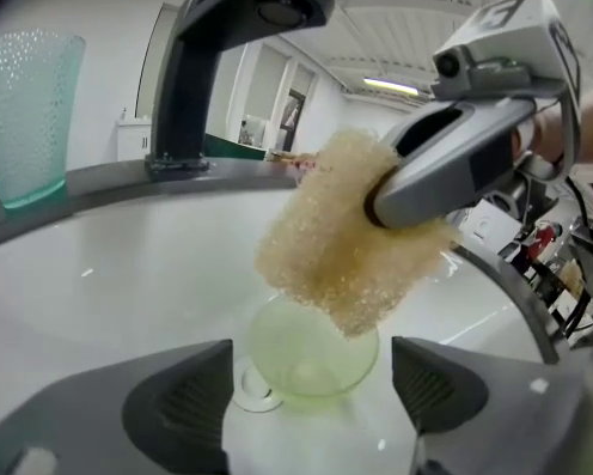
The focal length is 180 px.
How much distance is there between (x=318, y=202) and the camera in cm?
10.5

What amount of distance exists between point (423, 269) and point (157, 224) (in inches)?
7.32

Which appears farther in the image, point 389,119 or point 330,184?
point 389,119

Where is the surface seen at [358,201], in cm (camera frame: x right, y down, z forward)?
(3.6, -2.2, 10.4)

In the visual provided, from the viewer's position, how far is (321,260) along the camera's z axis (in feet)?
0.358

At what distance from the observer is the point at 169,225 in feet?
0.408

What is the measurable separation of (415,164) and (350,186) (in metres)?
0.041

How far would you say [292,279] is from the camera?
11.0 cm

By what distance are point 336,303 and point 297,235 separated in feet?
0.168

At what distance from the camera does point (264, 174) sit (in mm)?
208

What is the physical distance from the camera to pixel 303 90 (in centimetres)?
384.0

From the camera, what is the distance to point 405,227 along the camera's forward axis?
10.1 centimetres

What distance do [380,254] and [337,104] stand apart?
5855 mm

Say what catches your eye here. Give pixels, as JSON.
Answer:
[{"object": "sink", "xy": [85, 299]}, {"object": "green cup", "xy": [312, 358]}]

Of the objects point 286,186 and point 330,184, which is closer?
point 330,184

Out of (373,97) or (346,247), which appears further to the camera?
(373,97)

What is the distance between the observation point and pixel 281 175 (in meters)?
0.229

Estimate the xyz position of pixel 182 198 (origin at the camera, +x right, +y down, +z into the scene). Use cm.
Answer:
(-9.1, -3.3, 13.3)
